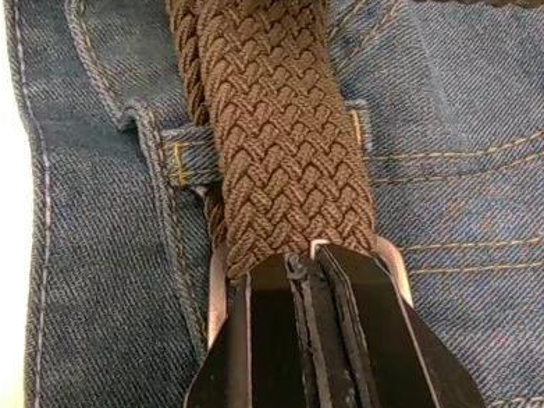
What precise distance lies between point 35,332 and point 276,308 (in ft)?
0.228

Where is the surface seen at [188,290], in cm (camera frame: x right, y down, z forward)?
(-1.8, 1.9, 11.7)

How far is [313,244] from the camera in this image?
97 mm

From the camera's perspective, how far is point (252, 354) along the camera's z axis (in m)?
0.062

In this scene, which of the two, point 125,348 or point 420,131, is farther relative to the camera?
point 420,131

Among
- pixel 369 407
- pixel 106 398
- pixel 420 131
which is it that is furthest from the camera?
pixel 420 131

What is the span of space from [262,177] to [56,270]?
0.178 ft

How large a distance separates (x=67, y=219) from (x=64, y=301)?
0.068 ft

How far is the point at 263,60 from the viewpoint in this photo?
11.2 centimetres

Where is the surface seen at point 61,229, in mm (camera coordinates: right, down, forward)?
(-50, 6, 127)

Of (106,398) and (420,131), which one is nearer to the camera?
(106,398)

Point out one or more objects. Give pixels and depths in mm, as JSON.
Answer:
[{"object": "buckle", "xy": [216, 293], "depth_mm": 107}, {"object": "braided belt", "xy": [256, 137], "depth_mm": 106}]

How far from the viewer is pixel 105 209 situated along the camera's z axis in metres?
0.128

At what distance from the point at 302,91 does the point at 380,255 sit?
0.036m

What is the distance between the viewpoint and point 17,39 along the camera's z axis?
0.489 feet

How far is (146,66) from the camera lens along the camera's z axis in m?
0.143

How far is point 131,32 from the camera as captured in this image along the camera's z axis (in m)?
0.149

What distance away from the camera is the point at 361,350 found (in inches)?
2.52
